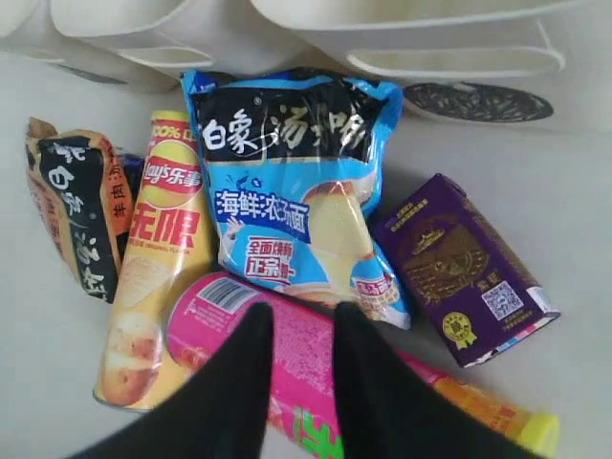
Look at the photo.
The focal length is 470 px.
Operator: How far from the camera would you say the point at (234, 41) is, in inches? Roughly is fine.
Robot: around 10 inches
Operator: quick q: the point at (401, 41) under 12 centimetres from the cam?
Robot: nope
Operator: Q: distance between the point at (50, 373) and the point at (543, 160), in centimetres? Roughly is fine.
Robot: around 51 centimetres
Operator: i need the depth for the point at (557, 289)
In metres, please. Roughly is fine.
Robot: around 0.23 metres
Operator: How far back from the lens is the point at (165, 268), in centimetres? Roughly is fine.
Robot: around 33 centimetres
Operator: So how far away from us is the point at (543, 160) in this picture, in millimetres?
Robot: around 250 millimetres
